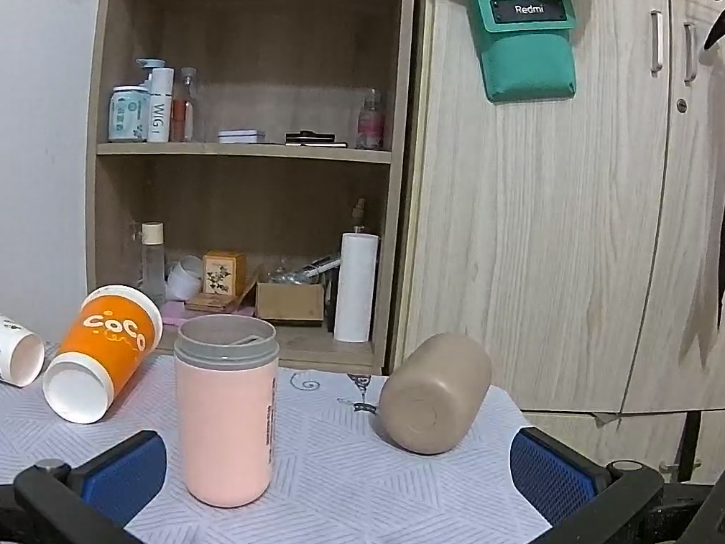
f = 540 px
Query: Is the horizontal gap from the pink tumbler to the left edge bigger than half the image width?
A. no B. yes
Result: A. no
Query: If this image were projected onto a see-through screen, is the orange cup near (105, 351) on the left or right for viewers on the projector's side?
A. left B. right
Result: A. left
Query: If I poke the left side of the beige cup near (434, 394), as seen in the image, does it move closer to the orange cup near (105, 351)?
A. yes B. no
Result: B. no
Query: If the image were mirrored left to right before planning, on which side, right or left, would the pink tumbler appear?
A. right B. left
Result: A. right
